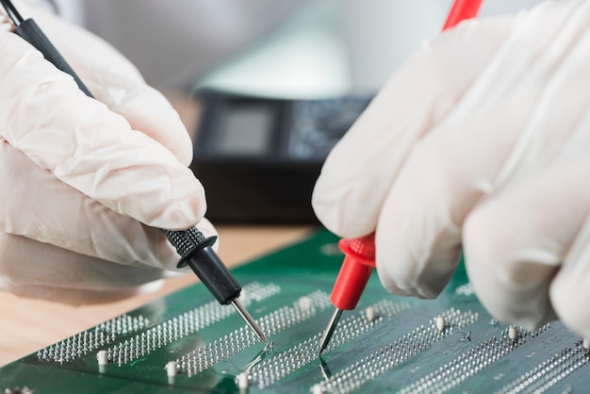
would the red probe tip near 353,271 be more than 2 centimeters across No.
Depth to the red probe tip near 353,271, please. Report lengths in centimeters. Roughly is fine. 31 centimeters.
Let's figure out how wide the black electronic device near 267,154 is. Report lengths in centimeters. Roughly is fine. 7 centimeters.
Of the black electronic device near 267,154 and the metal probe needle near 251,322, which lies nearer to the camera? The metal probe needle.
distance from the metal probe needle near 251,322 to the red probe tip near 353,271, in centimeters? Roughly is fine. 3 centimeters.
